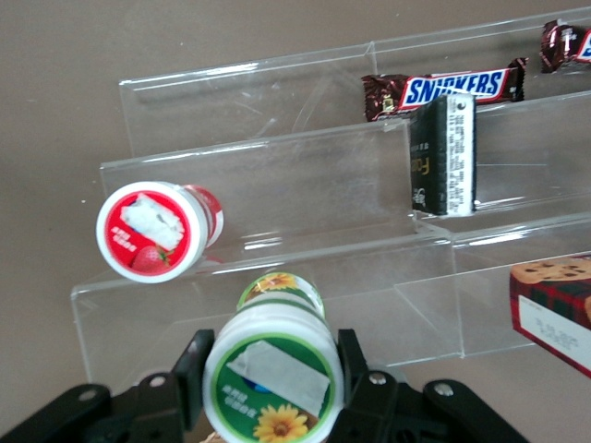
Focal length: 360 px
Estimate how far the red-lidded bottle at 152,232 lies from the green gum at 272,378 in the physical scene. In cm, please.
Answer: 10.2 centimetres
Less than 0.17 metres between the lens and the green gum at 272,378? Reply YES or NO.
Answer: YES
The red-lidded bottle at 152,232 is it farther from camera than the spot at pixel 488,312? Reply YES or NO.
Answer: NO
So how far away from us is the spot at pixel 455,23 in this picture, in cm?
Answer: 34.8 centimetres
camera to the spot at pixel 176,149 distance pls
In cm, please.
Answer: 35.0 centimetres
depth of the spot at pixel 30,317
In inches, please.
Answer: 14.2 inches
